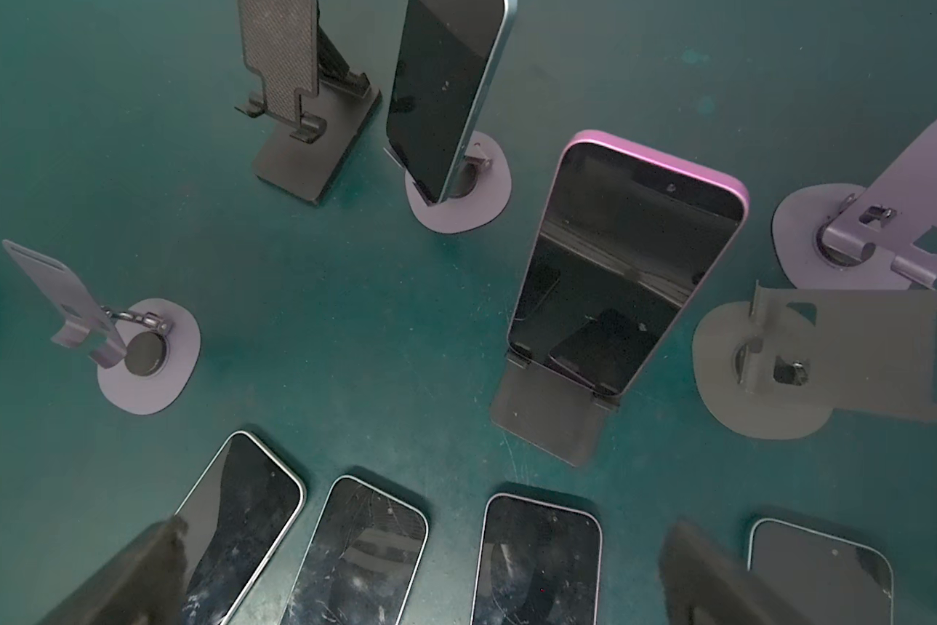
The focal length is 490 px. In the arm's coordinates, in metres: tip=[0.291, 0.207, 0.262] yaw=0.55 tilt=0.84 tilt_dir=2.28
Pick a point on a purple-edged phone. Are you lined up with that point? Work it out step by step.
Purple-edged phone: at (642, 216)
Spot straight below the gripper: (485, 489)
Gap right in the picture ≈ 0.077 m
Gap up in the picture ≈ 0.101 m
Picture right, in the arm's axes = (cos(yaw), sin(yaw)) = (cos(0.55), sin(0.55)) = (0.853, 0.523)
Picture up, in the arm's axes = (-sin(yaw), cos(yaw)) = (-0.523, 0.853)
Move = gap right × picture right + gap up × picture up = 0.077 × (0.853, 0.523) + 0.101 × (-0.523, 0.853) = (0.013, 0.126) m
Target = tip + move = (0.291, 0.207) + (0.013, 0.126) = (0.304, 0.333) m
Length of the move = √(0.013² + 0.126²) = 0.127 m
Lined up (within 0.02 m)? 0.127 ≥ 0.02, so no
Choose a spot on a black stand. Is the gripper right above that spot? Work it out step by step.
Black stand: at (298, 52)
Spot straight below the gripper: (485, 489)
Gap right in the picture ≈ -0.106 m
Gap up in the picture ≈ 0.261 m
Picture right, in the arm's axes = (cos(yaw), sin(yaw)) = (cos(0.55), sin(0.55)) = (0.853, 0.523)
Picture up, in the arm's axes = (-sin(yaw), cos(yaw)) = (-0.523, 0.853)
Move = gap right × picture right + gap up × picture up = -0.106 × (0.853, 0.523) + 0.261 × (-0.523, 0.853) = (-0.227, 0.167) m
Target = tip + move = (0.291, 0.207) + (-0.227, 0.167) = (0.064, 0.374) m
Length of the move = √((-0.227)² + 0.167²) = 0.282 m
Lined up (within 0.02 m)? 0.282 ≥ 0.02, so no
